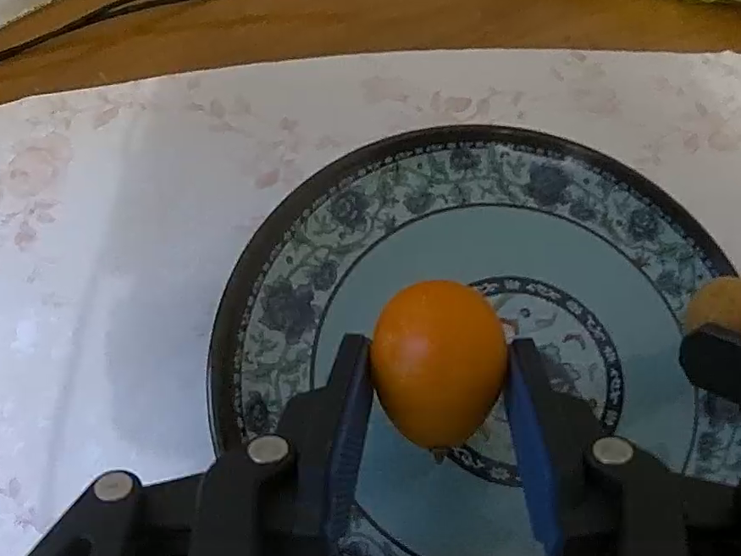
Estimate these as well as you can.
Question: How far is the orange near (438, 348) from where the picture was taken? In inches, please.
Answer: approx. 4.1 in

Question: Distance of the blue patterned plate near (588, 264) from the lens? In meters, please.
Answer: approx. 0.177 m

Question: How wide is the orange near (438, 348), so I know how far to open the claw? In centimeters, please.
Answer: approx. 3.0 cm

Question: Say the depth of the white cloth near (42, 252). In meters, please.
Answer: approx. 0.151 m

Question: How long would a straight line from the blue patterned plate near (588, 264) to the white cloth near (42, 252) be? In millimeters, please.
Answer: approx. 200 mm

